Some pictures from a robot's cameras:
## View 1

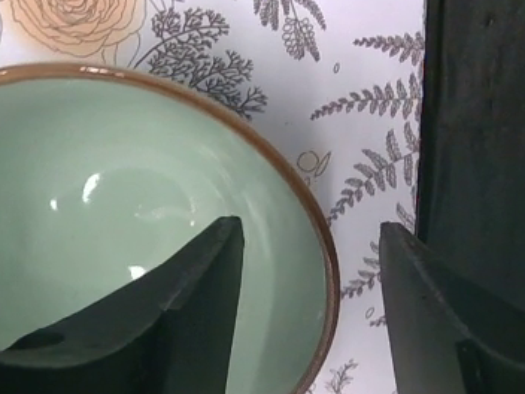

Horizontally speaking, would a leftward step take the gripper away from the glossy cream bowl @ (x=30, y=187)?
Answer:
no
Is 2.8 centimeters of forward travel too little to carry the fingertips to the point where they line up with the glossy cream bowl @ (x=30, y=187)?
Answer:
no
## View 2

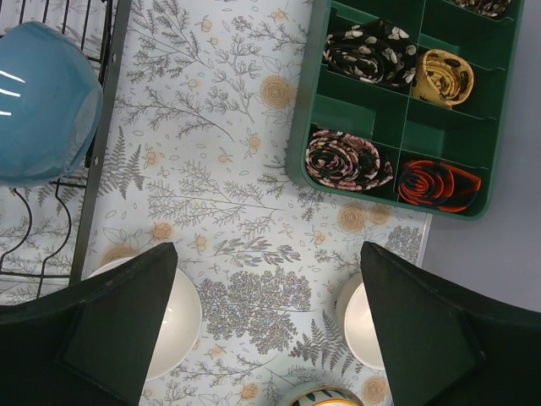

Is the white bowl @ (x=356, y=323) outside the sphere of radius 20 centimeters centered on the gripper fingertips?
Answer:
yes
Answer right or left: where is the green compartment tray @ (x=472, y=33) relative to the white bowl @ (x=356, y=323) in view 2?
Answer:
right
